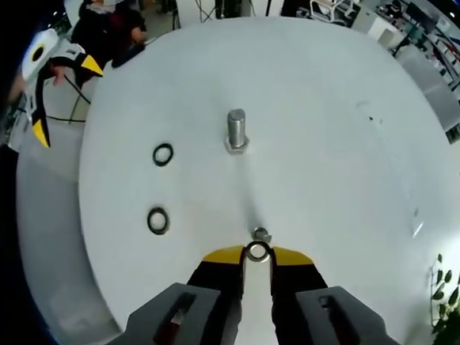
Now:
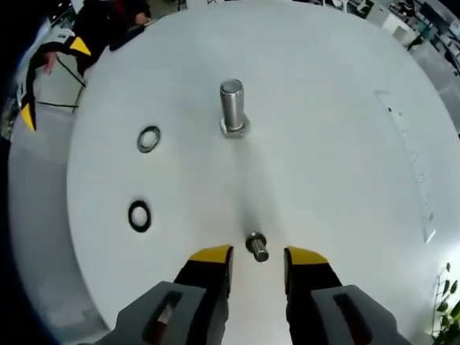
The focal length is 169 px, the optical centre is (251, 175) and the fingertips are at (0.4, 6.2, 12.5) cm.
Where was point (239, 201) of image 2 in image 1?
[244, 207]
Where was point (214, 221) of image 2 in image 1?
[225, 225]
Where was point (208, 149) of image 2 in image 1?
[215, 163]
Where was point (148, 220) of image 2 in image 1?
[166, 224]
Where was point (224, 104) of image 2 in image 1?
[230, 128]
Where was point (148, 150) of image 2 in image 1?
[162, 164]
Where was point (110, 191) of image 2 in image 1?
[127, 199]
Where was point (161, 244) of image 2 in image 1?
[178, 245]
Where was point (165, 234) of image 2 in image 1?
[181, 236]
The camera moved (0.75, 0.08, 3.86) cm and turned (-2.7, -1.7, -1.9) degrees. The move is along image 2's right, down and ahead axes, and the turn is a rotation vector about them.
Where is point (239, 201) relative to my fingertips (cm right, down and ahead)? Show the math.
Same point in image 1: (244, 207)
Lens distortion: small
Corrected for the turn = (244, 207) rotated by (2.7, 1.7, 1.9) degrees = (248, 199)
Shift in x = 248 - 239 = 9 px, too small to triangulate
Depth by eye ~ 16.3 cm
Right of the camera = (x - centre x) * depth / focal length = (239 - 251) * 16.3 / 169 = -1.2 cm
Down from the camera = (y - centre y) * depth / focal length = (201 - 175) * 16.3 / 169 = 2.5 cm
Offset = (right, down, depth) - fingertips = (-1.2, 2.5, 16.3) - (0.4, 6.2, 12.5) = (-1.6, -3.7, 3.8) cm
Between the fingers? no
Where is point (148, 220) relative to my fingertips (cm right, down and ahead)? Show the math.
Same point in image 1: (166, 224)
Lens distortion: too large to triangulate
Depth by eye ~ 15.2 cm
Right of the camera ~ -11.0 cm
Down from the camera ~ 4.9 cm
Offset = (right, down, depth) - fingertips = (-11.0, 4.9, 15.2) - (0.4, 6.2, 12.5) = (-11.4, -1.3, 2.7) cm
Between the fingers? no
